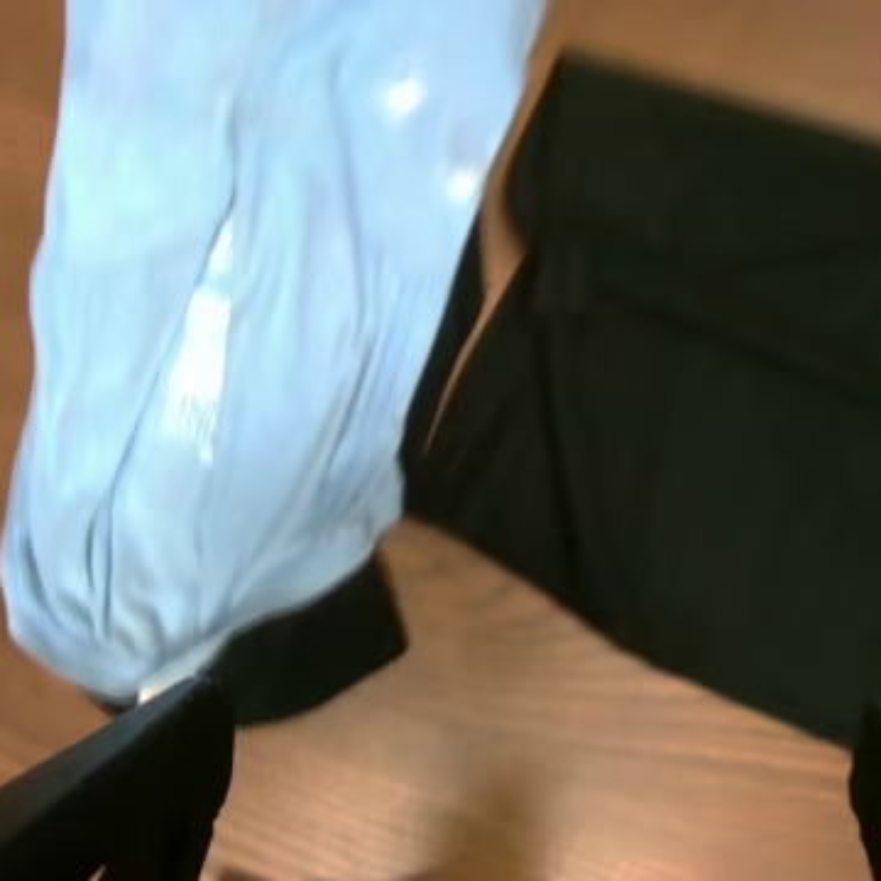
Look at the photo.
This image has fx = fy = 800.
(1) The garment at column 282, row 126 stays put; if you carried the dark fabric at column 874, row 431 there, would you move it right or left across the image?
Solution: left
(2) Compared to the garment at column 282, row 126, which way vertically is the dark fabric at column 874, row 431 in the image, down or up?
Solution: down
